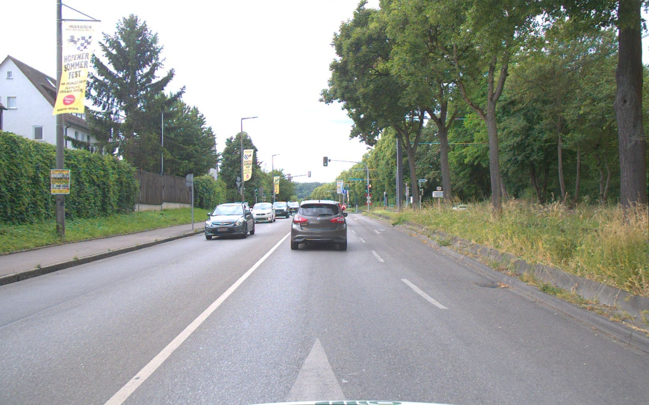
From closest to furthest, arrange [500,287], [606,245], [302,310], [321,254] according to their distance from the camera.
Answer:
[302,310]
[606,245]
[500,287]
[321,254]

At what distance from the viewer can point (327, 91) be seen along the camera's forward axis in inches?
1412

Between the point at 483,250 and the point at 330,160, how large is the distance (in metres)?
47.6

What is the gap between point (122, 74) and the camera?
41.0m

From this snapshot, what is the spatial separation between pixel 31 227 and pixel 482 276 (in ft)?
53.9

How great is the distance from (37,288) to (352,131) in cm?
2711

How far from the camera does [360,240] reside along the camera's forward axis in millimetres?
21039

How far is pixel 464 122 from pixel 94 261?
2053 inches

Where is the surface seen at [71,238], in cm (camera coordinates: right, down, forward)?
(-950, 136, 2006)

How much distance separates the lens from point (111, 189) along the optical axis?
27.9m

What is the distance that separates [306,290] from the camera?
911cm

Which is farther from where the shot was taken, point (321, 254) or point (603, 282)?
point (321, 254)

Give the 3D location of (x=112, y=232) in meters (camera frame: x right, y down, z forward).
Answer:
(-9.44, 1.38, 23.70)

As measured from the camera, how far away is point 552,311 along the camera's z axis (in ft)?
25.6

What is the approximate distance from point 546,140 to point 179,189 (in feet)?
95.4

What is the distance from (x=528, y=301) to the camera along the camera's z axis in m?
8.55

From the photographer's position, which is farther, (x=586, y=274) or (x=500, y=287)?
(x=500, y=287)

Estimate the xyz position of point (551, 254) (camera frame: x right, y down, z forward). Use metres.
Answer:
(4.14, 0.99, 10.18)

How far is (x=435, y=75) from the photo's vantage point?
20.4 meters

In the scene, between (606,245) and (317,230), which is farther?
(317,230)

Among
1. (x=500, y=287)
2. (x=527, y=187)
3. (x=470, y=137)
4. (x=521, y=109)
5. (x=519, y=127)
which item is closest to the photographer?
(x=500, y=287)

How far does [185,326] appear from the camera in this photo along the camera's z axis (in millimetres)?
6650

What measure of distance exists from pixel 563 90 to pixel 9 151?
32854mm
